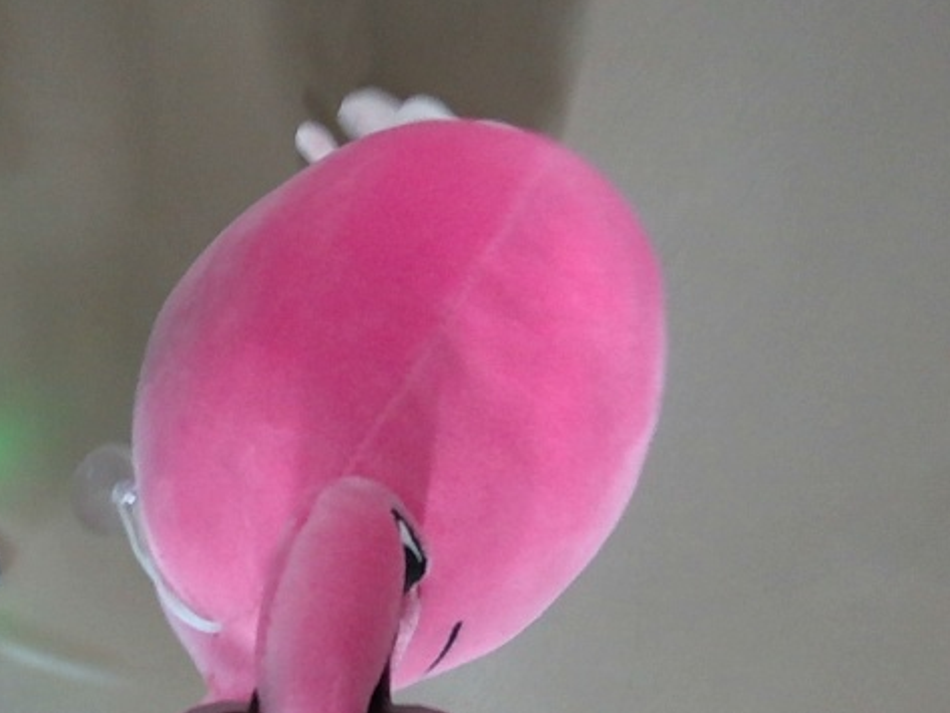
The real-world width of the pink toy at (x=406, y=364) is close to 15.9cm.
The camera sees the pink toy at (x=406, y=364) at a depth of 17.2cm.
